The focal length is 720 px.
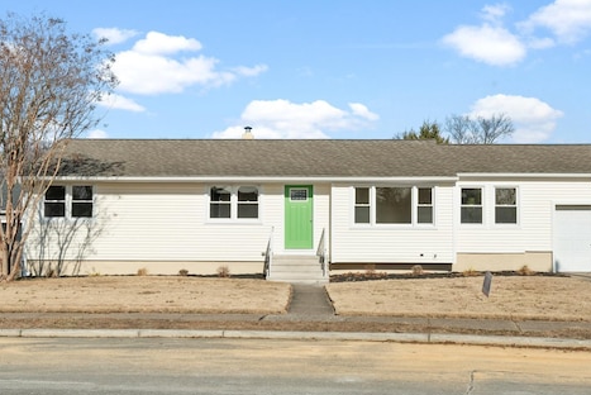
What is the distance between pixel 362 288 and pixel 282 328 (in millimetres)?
5922

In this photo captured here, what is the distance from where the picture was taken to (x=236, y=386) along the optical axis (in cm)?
838

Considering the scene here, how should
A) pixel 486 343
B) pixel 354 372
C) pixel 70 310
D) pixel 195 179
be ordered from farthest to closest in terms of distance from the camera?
pixel 195 179 > pixel 70 310 > pixel 486 343 > pixel 354 372

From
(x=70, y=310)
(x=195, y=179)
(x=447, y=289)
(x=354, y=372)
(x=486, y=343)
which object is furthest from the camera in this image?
(x=195, y=179)

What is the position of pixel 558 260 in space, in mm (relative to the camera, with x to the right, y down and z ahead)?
(8768, 2088, 23764)

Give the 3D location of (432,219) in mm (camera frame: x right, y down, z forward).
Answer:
(4326, 703, 22631)

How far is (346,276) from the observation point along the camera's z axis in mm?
21506

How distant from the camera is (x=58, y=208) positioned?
76.1 feet

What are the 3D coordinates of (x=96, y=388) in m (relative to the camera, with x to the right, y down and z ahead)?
(-2.29, 2.20, 8.25)

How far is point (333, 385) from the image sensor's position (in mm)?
8475

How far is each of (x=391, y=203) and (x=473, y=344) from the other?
37.7 feet

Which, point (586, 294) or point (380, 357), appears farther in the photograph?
point (586, 294)

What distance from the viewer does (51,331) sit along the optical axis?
41.2 ft

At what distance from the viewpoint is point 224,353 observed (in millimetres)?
10643

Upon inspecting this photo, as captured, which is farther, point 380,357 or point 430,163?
point 430,163

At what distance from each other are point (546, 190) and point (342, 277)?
772 centimetres

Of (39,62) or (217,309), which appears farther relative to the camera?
(39,62)

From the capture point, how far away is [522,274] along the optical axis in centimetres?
2209

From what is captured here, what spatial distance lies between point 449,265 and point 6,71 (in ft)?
46.8

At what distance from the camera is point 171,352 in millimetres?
10743

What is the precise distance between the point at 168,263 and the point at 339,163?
253 inches

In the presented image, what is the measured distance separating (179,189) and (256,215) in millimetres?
2624

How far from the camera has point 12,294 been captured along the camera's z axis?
1717 cm
